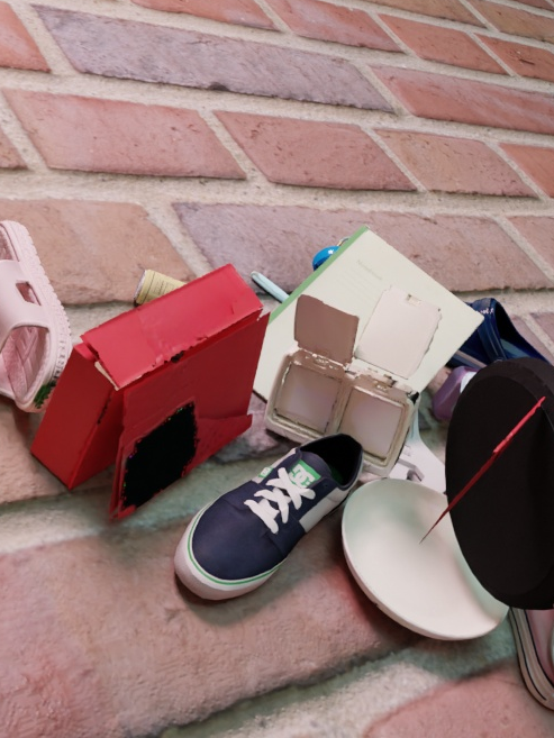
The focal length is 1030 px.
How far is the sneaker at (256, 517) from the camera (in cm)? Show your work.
Opposite edges: (343, 433), (190, 593)
Physical span parallel to the image plane ≈ 19.7 cm
Span in pixels = √((343 - 190)² + (593 - 433)²) = 221 px
Depth = focal length · physical span / span in pixels = 1030 · 19.7 / 221 = 91.8 cm
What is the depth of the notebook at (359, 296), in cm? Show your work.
Opposite edges: (392, 245), (262, 397)
Physical span parallel to the image plane ≈ 21.9 cm
Span in pixels = √((392 - 262)² + (397 - 245)²) = 200 px
Depth = focal length · physical span / span in pixels = 1030 · 21.9 / 200 = 112.8 cm
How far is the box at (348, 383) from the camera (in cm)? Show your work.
Opposite edges: (414, 297), (365, 467)
Physical span parallel to the image plane ≈ 17.0 cm
Span in pixels = √((414 - 365)² + (467 - 297)²) = 177 px
Depth = focal length · physical span / span in pixels = 1030 · 17.0 / 177 = 98.9 cm
